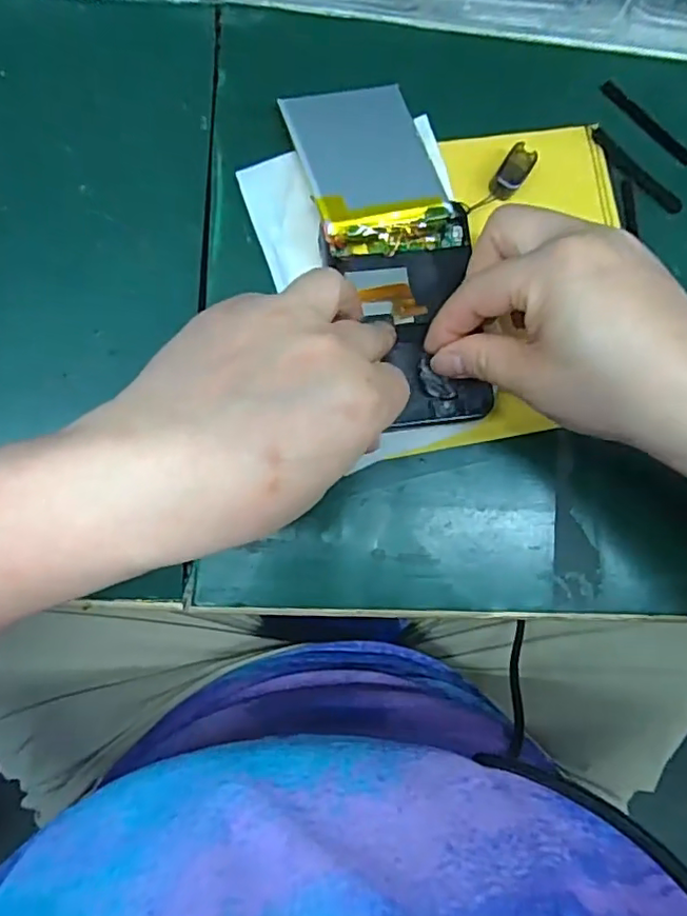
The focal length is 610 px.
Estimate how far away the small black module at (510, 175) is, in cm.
30.7
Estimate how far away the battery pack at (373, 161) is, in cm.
29.2
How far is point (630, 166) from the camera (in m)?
0.317
